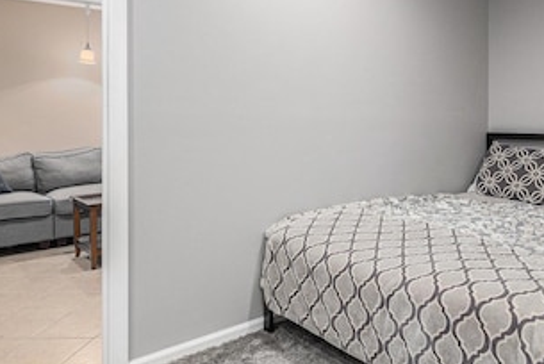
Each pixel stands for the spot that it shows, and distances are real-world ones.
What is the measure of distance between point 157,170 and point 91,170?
11.4ft

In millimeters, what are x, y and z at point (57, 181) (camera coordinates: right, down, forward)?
(-2110, -60, 5575)

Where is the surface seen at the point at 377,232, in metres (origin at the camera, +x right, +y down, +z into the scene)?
(0.55, 0.25, 2.54)

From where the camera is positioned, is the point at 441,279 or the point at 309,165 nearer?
the point at 441,279

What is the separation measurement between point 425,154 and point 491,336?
2.18 meters

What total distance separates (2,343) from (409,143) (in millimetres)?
2722

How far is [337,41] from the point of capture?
310 cm

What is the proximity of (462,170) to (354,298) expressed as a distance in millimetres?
2169

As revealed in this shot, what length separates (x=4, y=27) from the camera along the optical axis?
5.72m

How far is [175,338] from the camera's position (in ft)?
8.95

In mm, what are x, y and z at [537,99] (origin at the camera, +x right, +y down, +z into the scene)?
(2174, -670, 3694)

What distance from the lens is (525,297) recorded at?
165 centimetres

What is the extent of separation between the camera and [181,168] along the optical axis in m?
2.63

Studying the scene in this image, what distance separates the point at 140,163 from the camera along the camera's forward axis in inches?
98.8

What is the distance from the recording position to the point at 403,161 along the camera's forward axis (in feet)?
11.7

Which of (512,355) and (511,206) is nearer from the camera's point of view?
(512,355)

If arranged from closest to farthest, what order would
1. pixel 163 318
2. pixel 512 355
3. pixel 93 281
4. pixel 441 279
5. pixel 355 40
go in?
pixel 512 355 → pixel 441 279 → pixel 163 318 → pixel 355 40 → pixel 93 281

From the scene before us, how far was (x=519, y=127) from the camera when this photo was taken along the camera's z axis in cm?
385

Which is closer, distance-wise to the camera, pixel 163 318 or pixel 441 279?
pixel 441 279

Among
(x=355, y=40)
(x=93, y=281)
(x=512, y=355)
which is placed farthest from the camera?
(x=93, y=281)

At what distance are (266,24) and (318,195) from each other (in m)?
1.09

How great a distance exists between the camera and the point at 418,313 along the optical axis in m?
1.95

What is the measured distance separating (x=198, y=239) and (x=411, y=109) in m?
1.81
